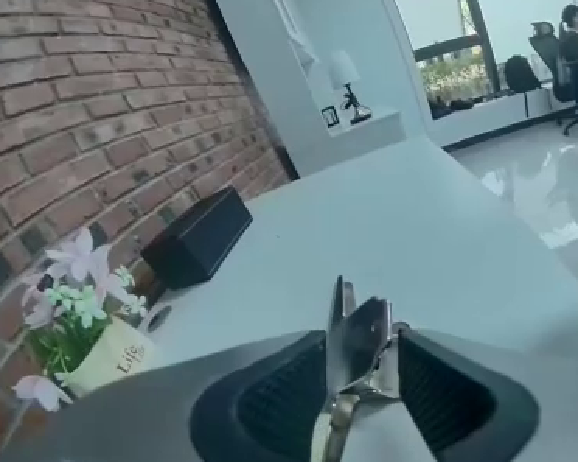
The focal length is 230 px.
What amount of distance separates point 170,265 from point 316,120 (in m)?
0.930

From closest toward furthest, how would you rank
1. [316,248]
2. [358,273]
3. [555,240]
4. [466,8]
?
[358,273], [316,248], [555,240], [466,8]

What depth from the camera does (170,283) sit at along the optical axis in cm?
45.6

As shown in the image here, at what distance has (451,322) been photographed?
142 millimetres

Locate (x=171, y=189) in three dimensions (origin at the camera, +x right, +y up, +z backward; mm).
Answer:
(-307, 103, -607)

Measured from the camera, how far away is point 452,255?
0.614 ft

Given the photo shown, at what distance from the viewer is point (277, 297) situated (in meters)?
0.286

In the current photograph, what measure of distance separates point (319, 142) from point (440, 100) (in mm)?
1857

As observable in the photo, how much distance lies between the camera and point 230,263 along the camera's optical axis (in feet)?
1.412

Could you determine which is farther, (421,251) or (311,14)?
(311,14)

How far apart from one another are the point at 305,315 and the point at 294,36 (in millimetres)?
1273

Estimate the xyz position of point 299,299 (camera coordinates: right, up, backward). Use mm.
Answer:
(9, -76, -262)

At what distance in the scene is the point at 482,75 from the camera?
163.4 centimetres

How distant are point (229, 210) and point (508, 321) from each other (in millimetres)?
491

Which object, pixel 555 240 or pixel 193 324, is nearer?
pixel 193 324

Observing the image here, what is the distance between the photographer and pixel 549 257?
0.117 metres

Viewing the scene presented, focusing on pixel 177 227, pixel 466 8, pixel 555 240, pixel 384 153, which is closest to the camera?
pixel 177 227

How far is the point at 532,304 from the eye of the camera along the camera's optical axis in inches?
4.21

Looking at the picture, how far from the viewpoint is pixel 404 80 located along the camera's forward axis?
173.9 cm

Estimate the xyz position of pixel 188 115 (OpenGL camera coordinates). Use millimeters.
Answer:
(-339, 358, -718)

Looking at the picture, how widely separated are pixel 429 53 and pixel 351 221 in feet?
8.628

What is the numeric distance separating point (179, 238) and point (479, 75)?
3030 mm

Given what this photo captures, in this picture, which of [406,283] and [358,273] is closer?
[406,283]
